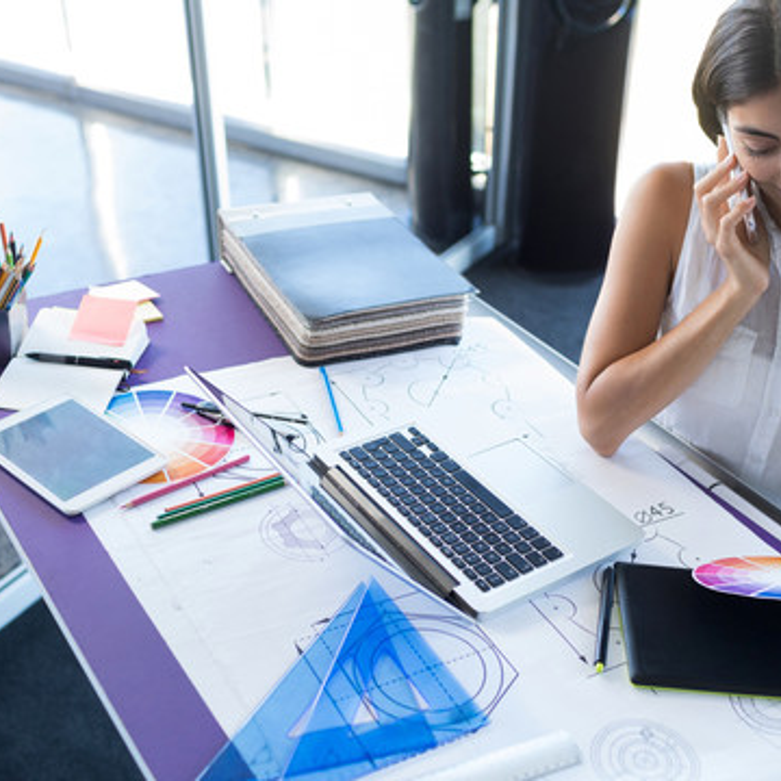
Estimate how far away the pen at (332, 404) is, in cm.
128.2
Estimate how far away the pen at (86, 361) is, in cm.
132.1
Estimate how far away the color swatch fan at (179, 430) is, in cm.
120.7
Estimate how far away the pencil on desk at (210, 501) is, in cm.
107.8
